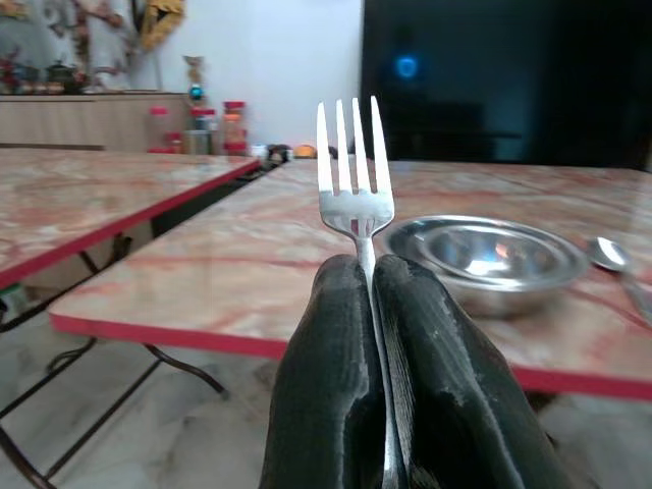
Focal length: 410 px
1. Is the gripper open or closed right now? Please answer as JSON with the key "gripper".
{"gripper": "closed"}
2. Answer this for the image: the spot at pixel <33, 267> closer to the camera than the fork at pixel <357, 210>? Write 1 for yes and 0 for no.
0
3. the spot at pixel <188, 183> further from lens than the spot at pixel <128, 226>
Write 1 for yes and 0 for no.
1
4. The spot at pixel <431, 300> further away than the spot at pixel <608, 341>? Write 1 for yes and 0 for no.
0
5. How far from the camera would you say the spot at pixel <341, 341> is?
approx. 2.5 inches
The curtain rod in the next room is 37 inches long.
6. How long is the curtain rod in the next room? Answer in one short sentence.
The curtain rod is 37 inches long.
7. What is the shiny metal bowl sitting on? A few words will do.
On a marble-patterned table
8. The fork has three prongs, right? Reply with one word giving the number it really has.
Four
